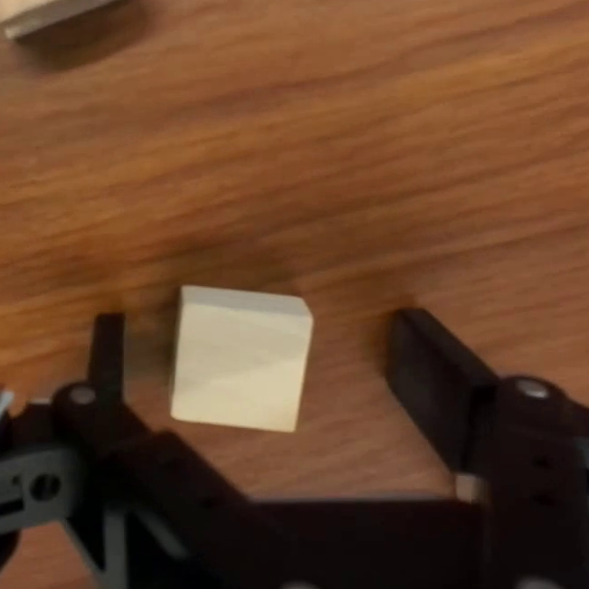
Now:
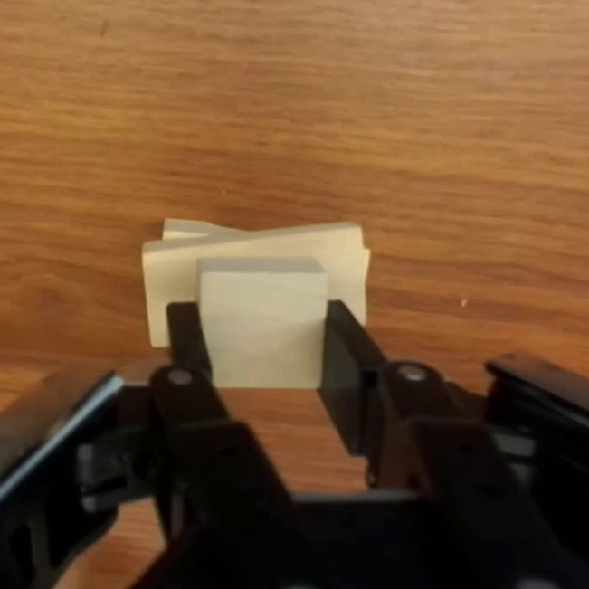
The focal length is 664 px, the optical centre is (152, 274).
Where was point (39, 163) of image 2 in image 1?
out of view
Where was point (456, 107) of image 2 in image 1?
out of view
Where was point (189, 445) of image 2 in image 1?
on the gripper
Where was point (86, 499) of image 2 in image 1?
on the gripper
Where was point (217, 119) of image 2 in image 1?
out of view
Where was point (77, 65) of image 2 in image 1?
out of view
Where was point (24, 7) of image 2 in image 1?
out of view
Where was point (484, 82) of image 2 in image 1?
out of view
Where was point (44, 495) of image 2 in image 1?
on the gripper
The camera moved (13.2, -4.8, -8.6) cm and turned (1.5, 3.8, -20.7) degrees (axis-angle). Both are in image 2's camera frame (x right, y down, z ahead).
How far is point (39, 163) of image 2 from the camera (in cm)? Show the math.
Same point in image 1: out of view, so can't triangulate
Depth by eye ~ 22.6 cm
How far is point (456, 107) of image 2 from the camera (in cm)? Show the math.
Same point in image 1: out of view, so can't triangulate
Depth by eye ~ 21.5 cm
